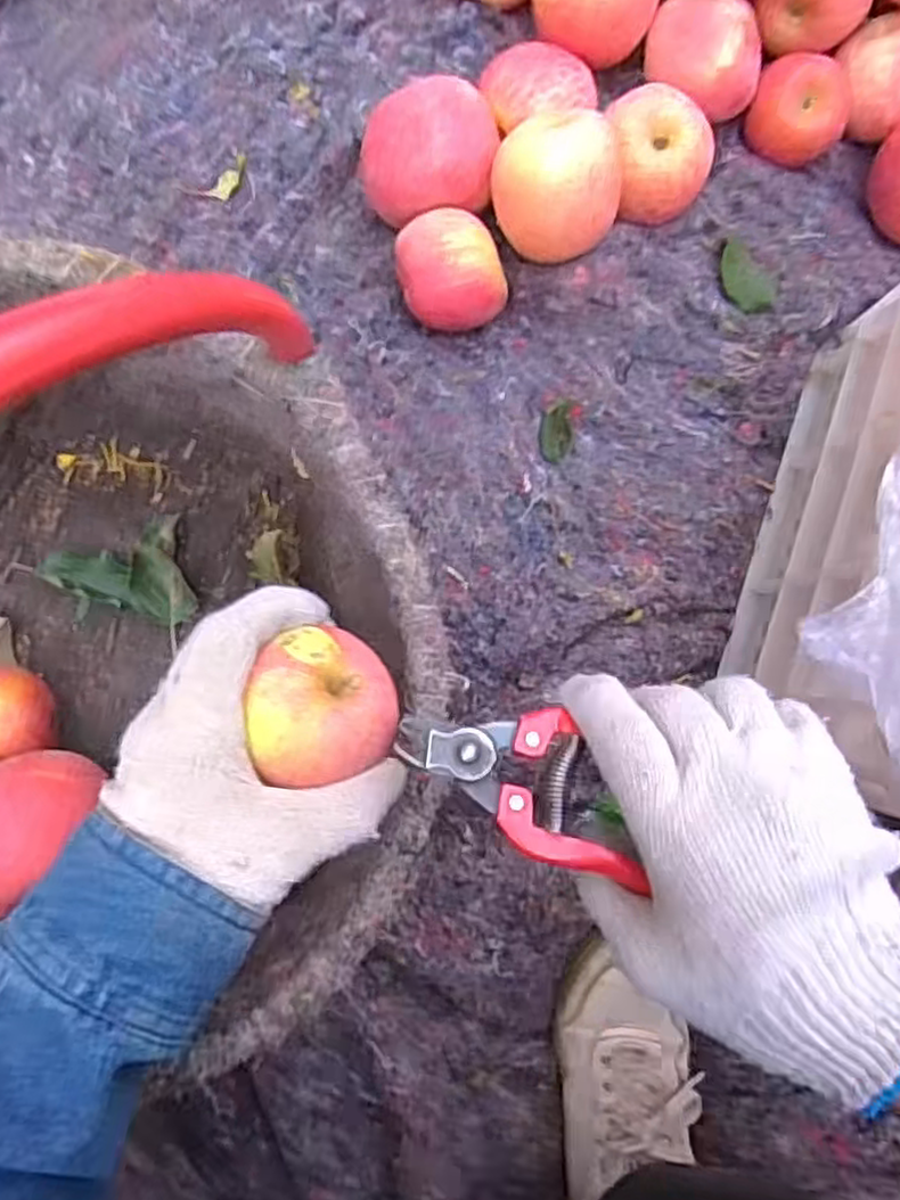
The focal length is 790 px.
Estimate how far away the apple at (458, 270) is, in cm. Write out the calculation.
Edges: (449, 207), (449, 333)
True span ≈ 8.5 cm
Span in the image = 333 − 207 = 126 px
Distance = focal length × true span / span in the image = 790 × 8.5 / 126 = 53.3 cm
